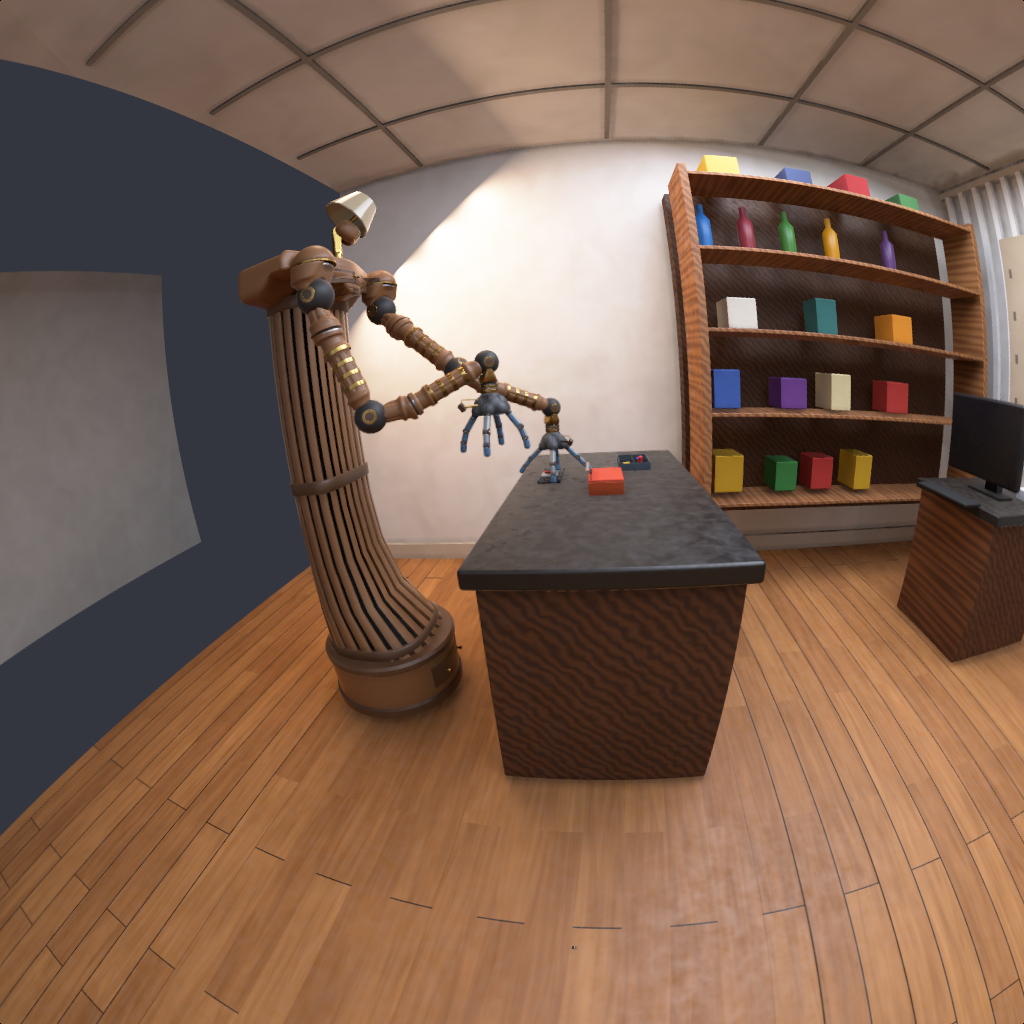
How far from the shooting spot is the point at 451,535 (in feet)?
10.69

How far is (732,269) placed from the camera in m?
2.19

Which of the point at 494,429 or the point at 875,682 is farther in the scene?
the point at 494,429

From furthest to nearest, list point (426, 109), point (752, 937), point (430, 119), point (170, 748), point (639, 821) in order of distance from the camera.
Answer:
point (430, 119) > point (426, 109) > point (170, 748) > point (639, 821) > point (752, 937)

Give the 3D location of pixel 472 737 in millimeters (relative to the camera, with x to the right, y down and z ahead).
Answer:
(-154, 876, 1536)

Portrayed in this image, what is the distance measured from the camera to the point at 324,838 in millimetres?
1058

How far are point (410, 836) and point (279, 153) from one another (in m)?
3.46

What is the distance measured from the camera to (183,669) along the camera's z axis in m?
1.93

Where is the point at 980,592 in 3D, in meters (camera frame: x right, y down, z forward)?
(2.140, 0.368, 1.133)

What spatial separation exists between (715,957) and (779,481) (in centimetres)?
236.1

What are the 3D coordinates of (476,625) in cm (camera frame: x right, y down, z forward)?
(-19.5, 62.5, 234.1)

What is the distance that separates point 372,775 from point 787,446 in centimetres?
294.7

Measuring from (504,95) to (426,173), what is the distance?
1012 mm

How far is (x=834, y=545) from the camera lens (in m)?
2.69

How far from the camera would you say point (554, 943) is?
72.4cm

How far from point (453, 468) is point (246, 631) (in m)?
1.82

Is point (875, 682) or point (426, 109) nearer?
point (875, 682)

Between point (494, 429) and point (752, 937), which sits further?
point (494, 429)

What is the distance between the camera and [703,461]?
2164 mm

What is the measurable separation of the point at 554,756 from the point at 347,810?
74.7 cm

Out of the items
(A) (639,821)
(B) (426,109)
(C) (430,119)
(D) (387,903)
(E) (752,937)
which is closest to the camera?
(E) (752,937)

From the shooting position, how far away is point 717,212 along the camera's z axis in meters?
2.08

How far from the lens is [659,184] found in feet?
7.21
